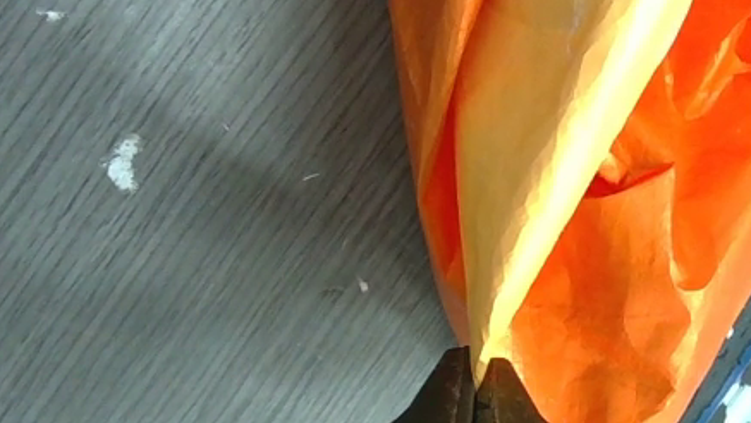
the orange paper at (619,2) forward offset from the gripper tips along the gripper's pointing direction (centimeters): 1.7
left or right from the gripper to the orange paper: right
